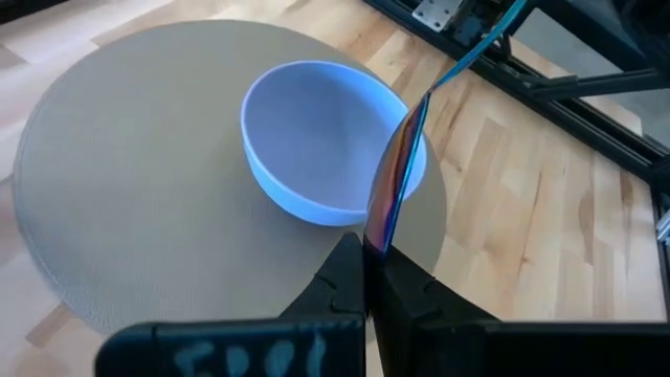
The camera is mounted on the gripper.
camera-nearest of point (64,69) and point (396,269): Point (396,269)
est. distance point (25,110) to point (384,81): 36.1cm
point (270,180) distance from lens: 22.5cm
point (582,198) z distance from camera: 44.2cm
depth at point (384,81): 43.5cm
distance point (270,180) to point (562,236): 35.5cm
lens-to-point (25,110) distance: 27.1cm
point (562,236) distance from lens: 39.3cm
